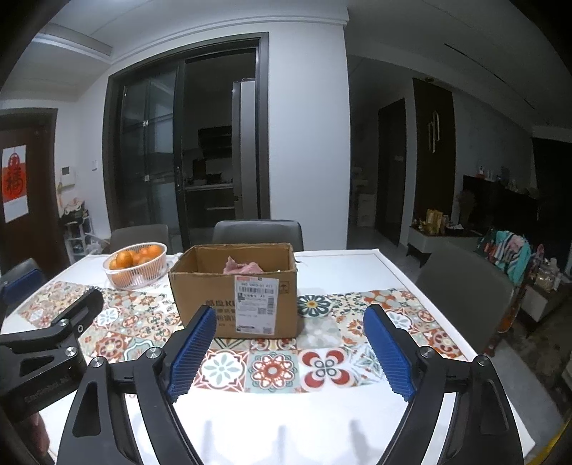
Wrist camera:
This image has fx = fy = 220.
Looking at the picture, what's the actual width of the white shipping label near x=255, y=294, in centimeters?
About 7.2 cm across.
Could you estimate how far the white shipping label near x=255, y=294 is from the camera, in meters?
Estimated at 0.365 m.
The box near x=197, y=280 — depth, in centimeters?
Approximately 35.1 cm.
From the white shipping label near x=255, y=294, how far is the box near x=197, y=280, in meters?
Around 0.102 m.
